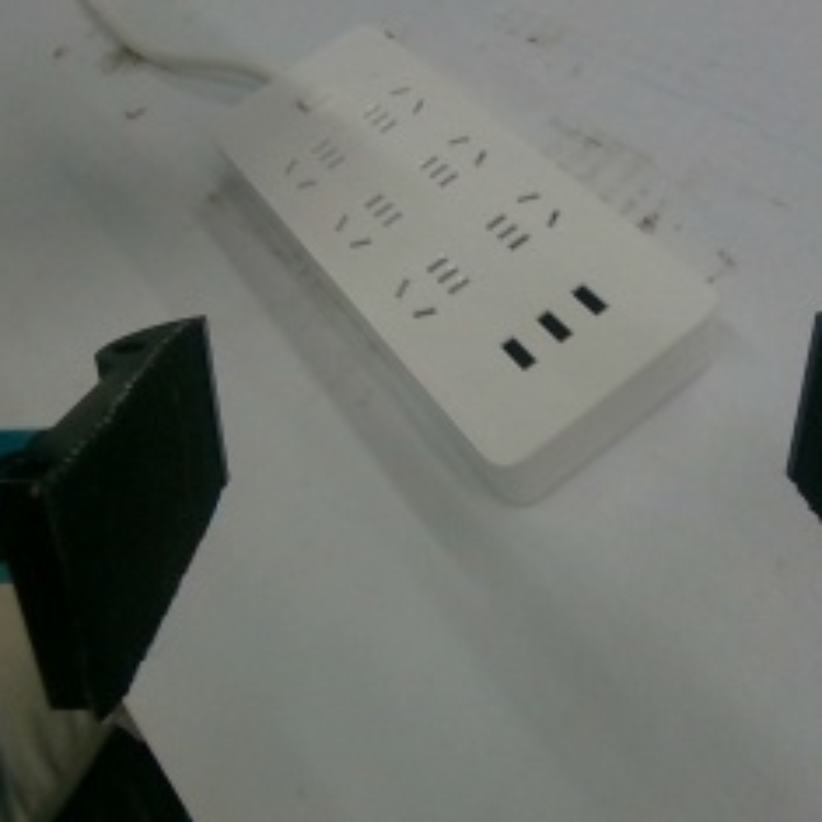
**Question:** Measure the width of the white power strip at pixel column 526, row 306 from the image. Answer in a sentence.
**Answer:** Edge to edge, the white power strip at pixel column 526, row 306 spans 8.5 centimeters.

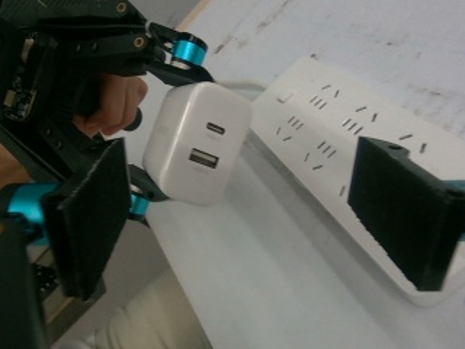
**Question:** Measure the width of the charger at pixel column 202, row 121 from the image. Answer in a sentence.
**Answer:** Edge to edge, the charger at pixel column 202, row 121 spans 4.5 centimeters.

